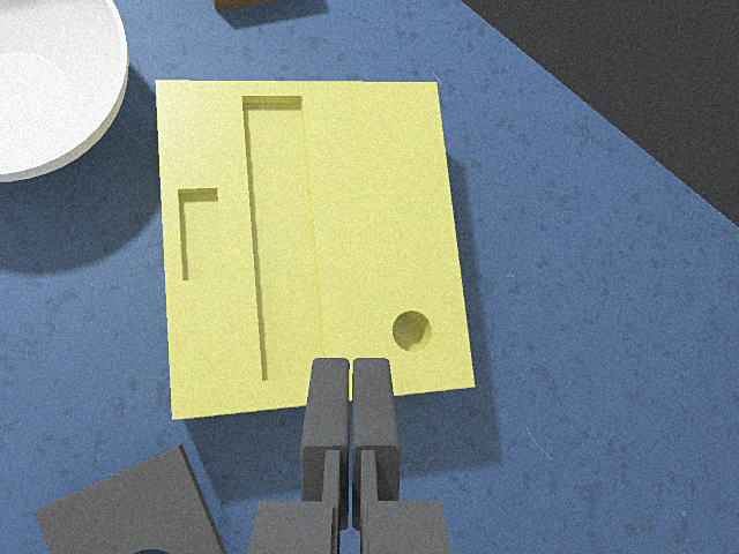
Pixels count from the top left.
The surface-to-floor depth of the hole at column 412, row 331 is 19 mm.
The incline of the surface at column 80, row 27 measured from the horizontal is 48 degrees.
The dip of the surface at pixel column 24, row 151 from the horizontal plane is 36 degrees.
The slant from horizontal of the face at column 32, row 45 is 34 degrees.
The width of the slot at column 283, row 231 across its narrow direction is 32 mm.
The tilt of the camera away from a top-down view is 16 degrees.
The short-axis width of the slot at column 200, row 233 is 20 mm.
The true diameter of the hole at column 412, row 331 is 22 mm.
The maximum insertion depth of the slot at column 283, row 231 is 8 mm.
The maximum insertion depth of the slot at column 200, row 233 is 7 mm.
